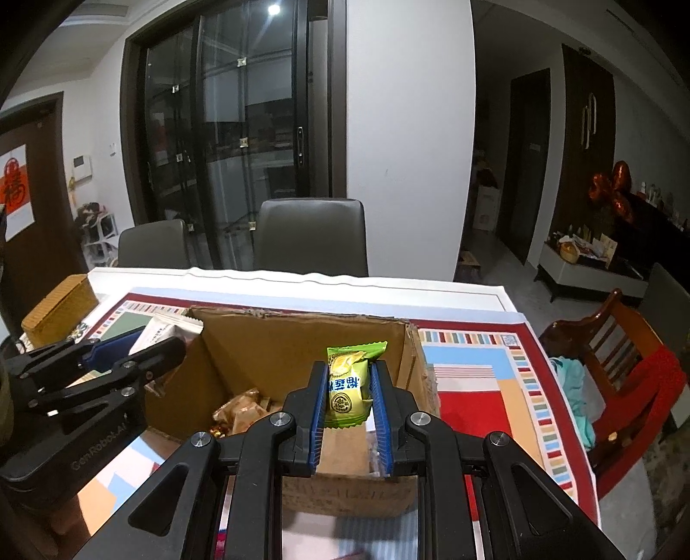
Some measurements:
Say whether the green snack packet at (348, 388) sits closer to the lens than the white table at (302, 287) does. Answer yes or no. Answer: Yes.
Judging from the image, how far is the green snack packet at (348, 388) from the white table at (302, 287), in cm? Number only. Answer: 48.8
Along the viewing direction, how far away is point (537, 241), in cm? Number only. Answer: 205.0
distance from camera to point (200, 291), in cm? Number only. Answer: 56.1
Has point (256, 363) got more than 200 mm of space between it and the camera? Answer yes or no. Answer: Yes.
